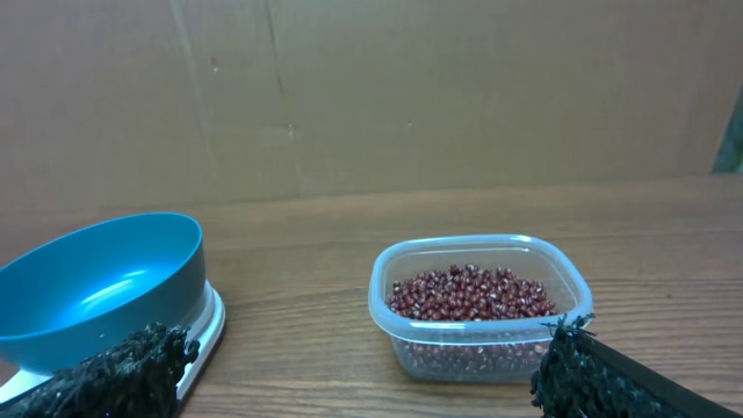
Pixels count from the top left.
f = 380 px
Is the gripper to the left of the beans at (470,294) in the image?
yes

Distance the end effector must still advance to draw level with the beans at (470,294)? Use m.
0.179m

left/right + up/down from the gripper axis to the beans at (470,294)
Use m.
right: 0.082m; down: 0.121m

